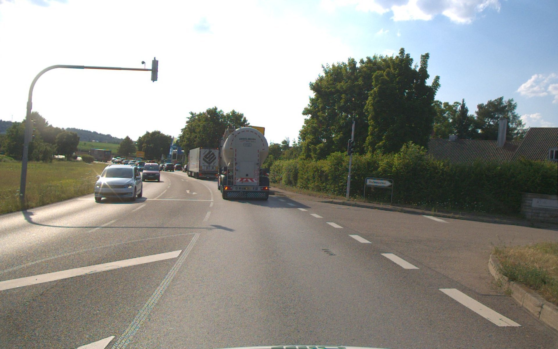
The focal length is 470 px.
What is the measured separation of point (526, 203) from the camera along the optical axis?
2406 centimetres

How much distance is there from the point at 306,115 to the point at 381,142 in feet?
37.4

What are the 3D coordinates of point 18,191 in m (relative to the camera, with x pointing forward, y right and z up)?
(21.02, -11.86, -0.85)

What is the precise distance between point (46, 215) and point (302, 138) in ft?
94.3

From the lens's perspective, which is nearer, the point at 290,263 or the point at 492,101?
the point at 290,263

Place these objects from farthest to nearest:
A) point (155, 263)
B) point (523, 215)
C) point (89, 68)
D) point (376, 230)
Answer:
point (523, 215) > point (89, 68) > point (376, 230) > point (155, 263)

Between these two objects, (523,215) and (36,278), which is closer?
(36,278)

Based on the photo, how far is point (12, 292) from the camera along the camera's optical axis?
5.88 meters

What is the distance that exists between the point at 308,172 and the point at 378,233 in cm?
2125

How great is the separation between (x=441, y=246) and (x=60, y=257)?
798cm

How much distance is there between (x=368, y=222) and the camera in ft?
52.2

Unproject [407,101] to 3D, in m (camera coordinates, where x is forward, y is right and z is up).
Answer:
(30.29, 8.03, 4.32)

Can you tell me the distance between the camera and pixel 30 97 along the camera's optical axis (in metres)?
19.3

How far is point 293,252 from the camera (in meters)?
9.03

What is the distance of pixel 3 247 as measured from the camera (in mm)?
9212

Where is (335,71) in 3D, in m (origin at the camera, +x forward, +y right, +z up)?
(39.56, 4.40, 8.04)

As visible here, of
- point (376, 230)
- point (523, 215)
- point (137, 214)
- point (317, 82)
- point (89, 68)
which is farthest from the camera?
point (317, 82)

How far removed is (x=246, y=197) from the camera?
81.4 feet

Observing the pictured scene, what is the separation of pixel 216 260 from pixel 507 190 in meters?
20.9

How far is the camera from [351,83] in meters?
36.8

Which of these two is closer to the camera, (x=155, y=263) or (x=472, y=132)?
(x=155, y=263)

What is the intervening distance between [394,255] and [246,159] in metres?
16.6

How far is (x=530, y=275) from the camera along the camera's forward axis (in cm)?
588
